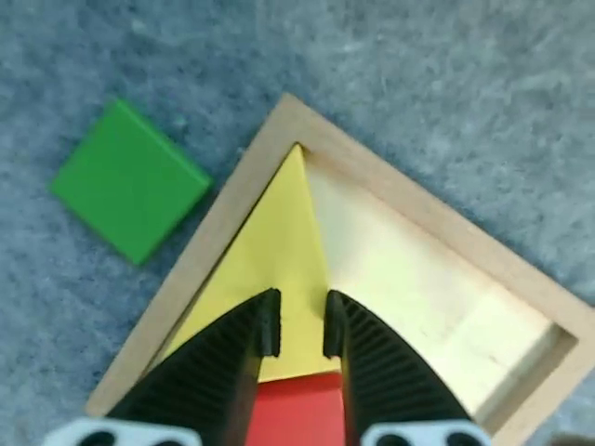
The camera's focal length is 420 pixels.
What's the camera depth reading for the surface at (62, 22)? (in meters)
Answer:
0.123
Which has more distance from the camera: the surface at (535, 28) or the surface at (363, 373)?
Answer:
surface at (535, 28)
What depth would a depth sensor at the camera report for the surface at (463, 264)? (in meters)
Answer:
0.129
